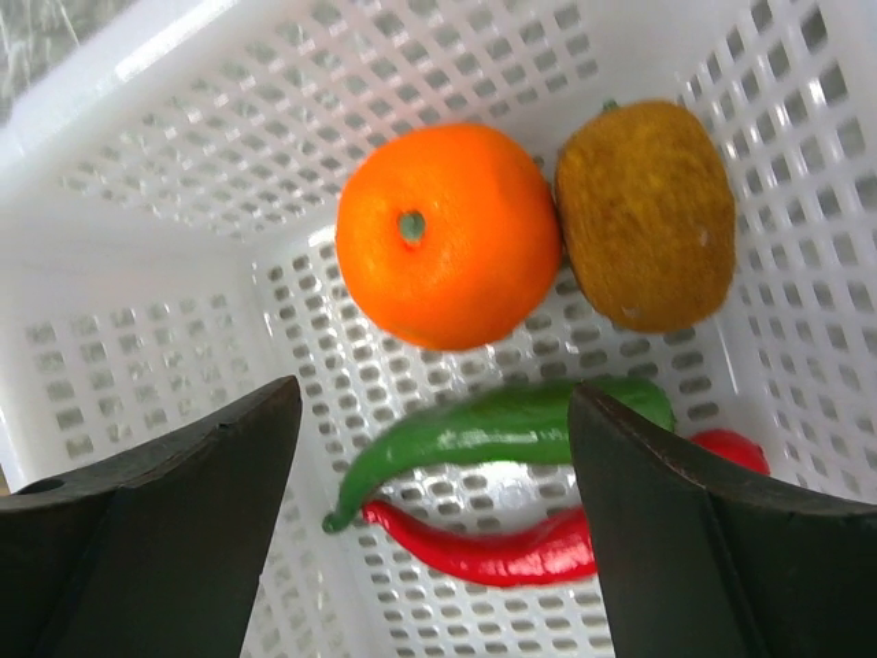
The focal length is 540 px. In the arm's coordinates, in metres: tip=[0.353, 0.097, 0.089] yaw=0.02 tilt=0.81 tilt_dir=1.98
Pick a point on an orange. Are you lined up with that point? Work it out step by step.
Orange: at (448, 229)
Going straight down, the gripper lands at: (506, 348)
Error right in the image ~ 0.001 m
Error up in the image ~ 0.045 m
Image right, in the arm's axes = (cos(yaw), sin(yaw)) = (cos(0.02), sin(0.02)) = (1.000, 0.020)
Image up, in the arm's axes = (-sin(yaw), cos(yaw)) = (-0.020, 1.000)
Move = error right * image right + error up * image up = 0.001 * (1.000, 0.020) + 0.045 * (-0.020, 1.000) = (0.000, 0.045) m
Target = tip + move = (0.353, 0.097) + (0.000, 0.045) = (0.353, 0.142) m
Length of the move = sqrt(0.000**2 + 0.045**2) = 0.045 m
Lined up (within 0.02 m)? 0.045 >= 0.02, so no
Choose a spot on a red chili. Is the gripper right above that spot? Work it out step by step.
Red chili: at (552, 551)
Going straight down, the gripper lands at: (506, 348)
Error right in the image ~ 0.026 m
Error up in the image ~ -0.069 m
Image right, in the arm's axes = (cos(yaw), sin(yaw)) = (cos(0.02), sin(0.02)) = (1.000, 0.020)
Image up, in the arm's axes = (-sin(yaw), cos(yaw)) = (-0.020, 1.000)
Move = error right * image right + error up * image up = 0.026 * (1.000, 0.020) + (-0.069) * (-0.020, 1.000) = (0.027, -0.068) m
Target = tip + move = (0.353, 0.097) + (0.027, -0.068) = (0.380, 0.029) m
Length of the move = sqrt(0.027**2 + (-0.068)**2) = 0.073 m
Lined up (within 0.02 m)? 0.073 >= 0.02, so no
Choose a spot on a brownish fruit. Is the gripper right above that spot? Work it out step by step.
Brownish fruit: at (640, 181)
Going straight down, the gripper lands at: (506, 348)
Error right in the image ~ 0.052 m
Error up in the image ~ 0.057 m
Image right, in the arm's axes = (cos(yaw), sin(yaw)) = (cos(0.02), sin(0.02)) = (1.000, 0.020)
Image up, in the arm's axes = (-sin(yaw), cos(yaw)) = (-0.020, 1.000)
Move = error right * image right + error up * image up = 0.052 * (1.000, 0.020) + 0.057 * (-0.020, 1.000) = (0.051, 0.058) m
Target = tip + move = (0.353, 0.097) + (0.051, 0.058) = (0.404, 0.155) m
Length of the move = sqrt(0.051**2 + 0.058**2) = 0.077 m
Lined up (within 0.02 m)? 0.077 >= 0.02, so no
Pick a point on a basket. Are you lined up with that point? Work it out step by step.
Basket: at (178, 161)
Going straight down, the gripper lands at: (506, 348)
Error right in the image ~ -0.092 m
Error up in the image ~ 0.069 m
Image right, in the arm's axes = (cos(yaw), sin(yaw)) = (cos(0.02), sin(0.02)) = (1.000, 0.020)
Image up, in the arm's axes = (-sin(yaw), cos(yaw)) = (-0.020, 1.000)
Move = error right * image right + error up * image up = -0.092 * (1.000, 0.020) + 0.069 * (-0.020, 1.000) = (-0.093, 0.067) m
Target = tip + move = (0.353, 0.097) + (-0.093, 0.067) = (0.260, 0.164) m
Length of the move = sqrt((-0.093)**2 + 0.067**2) = 0.115 m
Lined up (within 0.02 m)? 0.115 >= 0.02, so no
